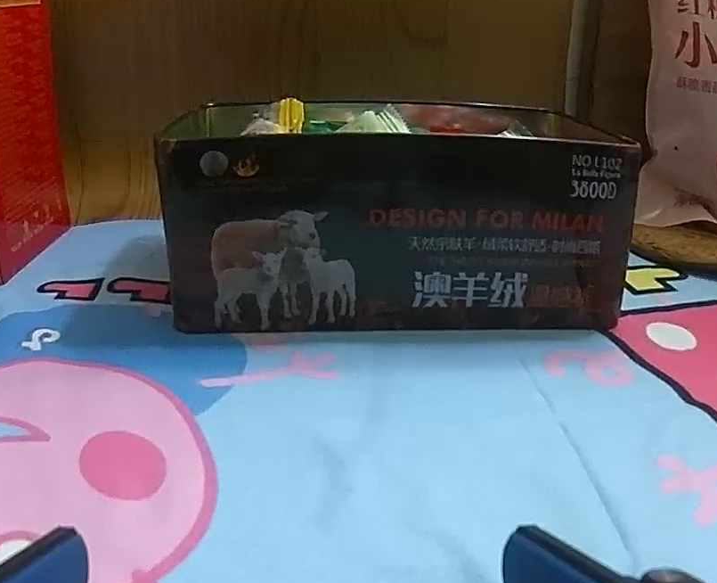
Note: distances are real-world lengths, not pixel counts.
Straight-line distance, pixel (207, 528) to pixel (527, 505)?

Roughly 9.2cm

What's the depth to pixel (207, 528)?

Roughly 17.0cm

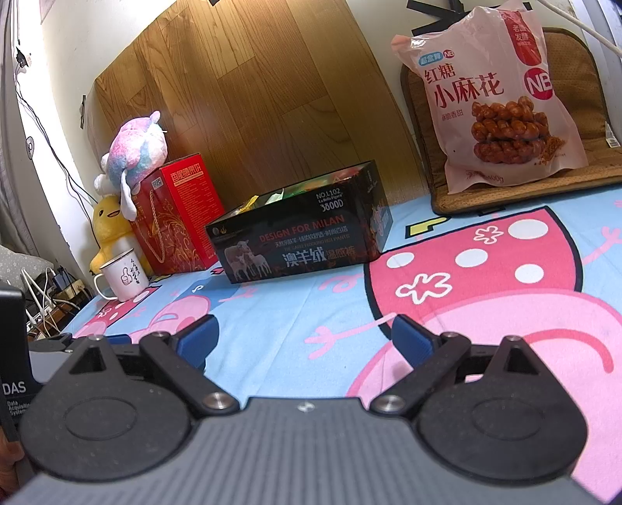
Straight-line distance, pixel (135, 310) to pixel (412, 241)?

Roughly 42.8cm

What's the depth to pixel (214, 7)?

Roughly 37.2cm

